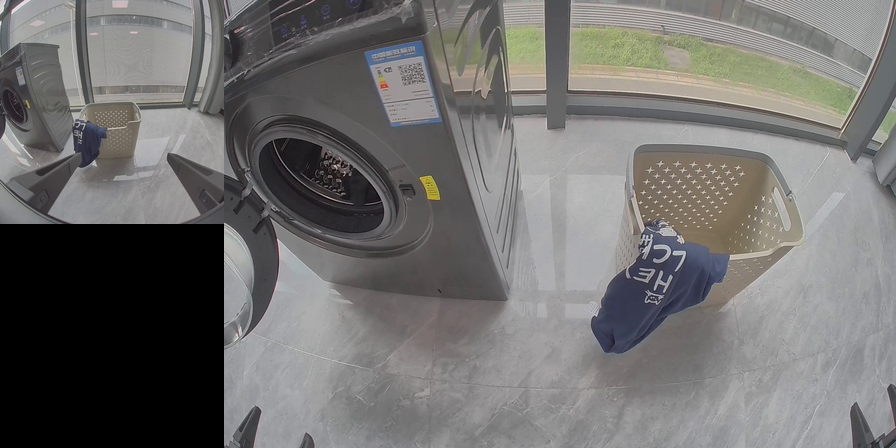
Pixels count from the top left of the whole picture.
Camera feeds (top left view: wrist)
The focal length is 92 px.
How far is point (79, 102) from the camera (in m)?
1.298
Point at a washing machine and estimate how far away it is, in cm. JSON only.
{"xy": [43, 95], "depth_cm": 50.6}
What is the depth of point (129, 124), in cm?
48.7
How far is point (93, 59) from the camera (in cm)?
104.9
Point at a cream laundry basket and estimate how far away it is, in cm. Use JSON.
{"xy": [122, 120], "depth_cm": 76.4}
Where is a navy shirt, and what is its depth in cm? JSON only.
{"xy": [86, 140], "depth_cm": 45.0}
